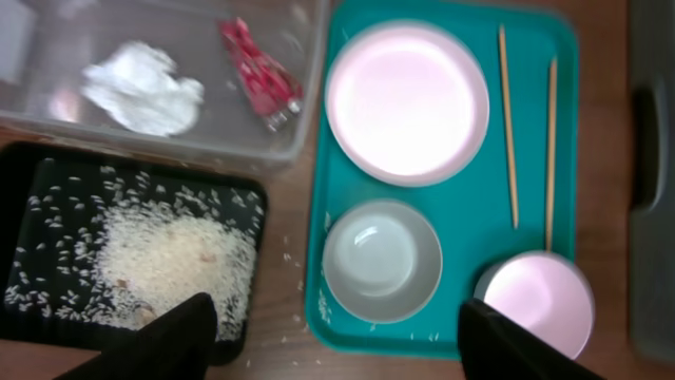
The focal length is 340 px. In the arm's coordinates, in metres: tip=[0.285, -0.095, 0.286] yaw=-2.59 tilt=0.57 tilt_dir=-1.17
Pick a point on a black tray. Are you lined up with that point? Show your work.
Black tray: pixel (26, 158)
Where the gripper would land: (312, 250)
Offset right in the picture ≈ -0.297 m
Offset up in the picture ≈ 0.091 m
Picture right, in the arm's axes = (cos(yaw), sin(yaw)) = (cos(-2.59), sin(-2.59)) = (-0.852, -0.524)
Picture up, in the arm's axes = (-sin(yaw), cos(yaw)) = (0.524, -0.852)
Move = offset right * picture right + offset up * picture up = -0.297 * (-0.852, -0.524) + 0.091 * (0.524, -0.852) = (0.301, 0.078) m
New position = tip + move = (0.285, -0.095) + (0.301, 0.078) = (0.586, -0.017) m
Length of the move = sqrt(0.301^2 + 0.078^2) = 0.311 m
Lined up (within 0.02 m)? 0.311 >= 0.02, so no
